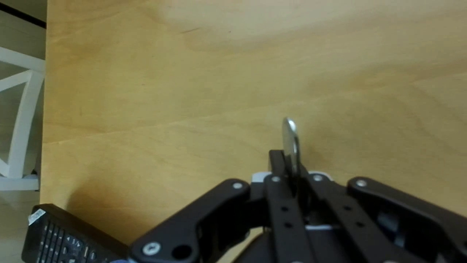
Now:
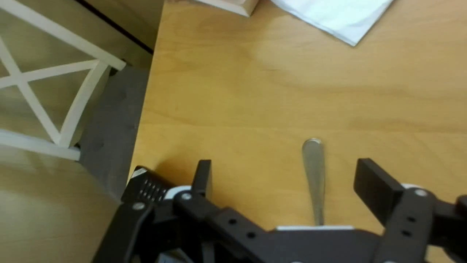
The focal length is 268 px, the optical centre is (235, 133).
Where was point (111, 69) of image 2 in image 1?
hidden
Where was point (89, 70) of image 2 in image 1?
[25, 83]
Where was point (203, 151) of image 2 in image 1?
[120, 168]
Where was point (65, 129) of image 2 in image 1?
[13, 159]
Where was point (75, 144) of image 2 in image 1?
[31, 172]
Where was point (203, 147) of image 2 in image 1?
[120, 162]
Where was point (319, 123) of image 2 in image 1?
[266, 96]
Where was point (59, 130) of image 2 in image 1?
[6, 161]
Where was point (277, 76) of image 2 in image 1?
[198, 38]
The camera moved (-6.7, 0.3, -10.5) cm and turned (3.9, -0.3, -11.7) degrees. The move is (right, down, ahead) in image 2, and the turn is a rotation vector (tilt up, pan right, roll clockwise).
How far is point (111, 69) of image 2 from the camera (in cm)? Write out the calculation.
Same point in image 1: hidden, so can't triangulate
Depth ≈ 86.7 cm
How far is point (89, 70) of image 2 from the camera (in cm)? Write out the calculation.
Same point in image 1: (25, 83)
Lens distortion: small
Corrected for the turn = (25, 83) rotated by (-3.9, 0.3, 11.7) degrees = (43, 61)
Disparity in x = 43 − 89 = -46 px
Pixels from centre = 43 − 235 = -192 px
Depth = (focal length × move right − pixels from centre × move ahead) ÷ disparity = (268 × (-6.7) − (-192) × (-10.5)) ÷ (-46) = (-1795.6 − 2016) ÷ (-46) = -3811.6 ÷ (-46) = 82.9 cm
